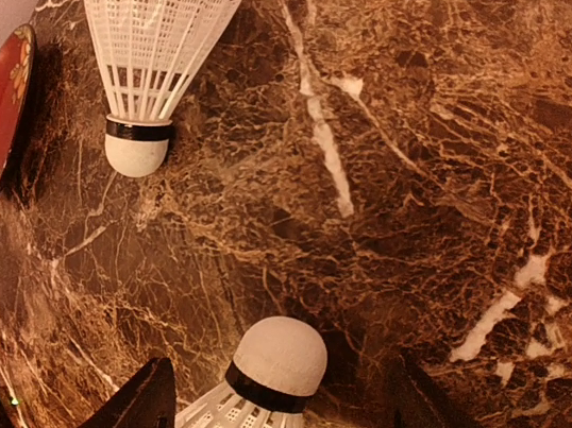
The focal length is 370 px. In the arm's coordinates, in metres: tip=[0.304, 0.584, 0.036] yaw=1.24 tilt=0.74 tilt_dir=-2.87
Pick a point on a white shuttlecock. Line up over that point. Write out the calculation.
White shuttlecock: pixel (156, 27)
Spot straight below the gripper: (279, 377)
Gap right in the picture ~ -0.035 m
Gap up in the picture ~ 0.108 m
Picture right, in the arm's axes = (cos(yaw), sin(yaw)) = (cos(1.24), sin(1.24)) = (0.325, 0.946)
Picture up, in the arm's axes = (-sin(yaw), cos(yaw)) = (-0.946, 0.325)
Move = gap right * picture right + gap up * picture up = -0.035 * (0.325, 0.946) + 0.108 * (-0.946, 0.325) = (-0.114, 0.002) m
Target = tip + move = (0.304, 0.584) + (-0.114, 0.002) = (0.190, 0.586) m
Length of the move = sqrt((-0.114)**2 + 0.002**2) = 0.114 m
Already lined up (within 0.02 m)? 0.114 >= 0.02, so no
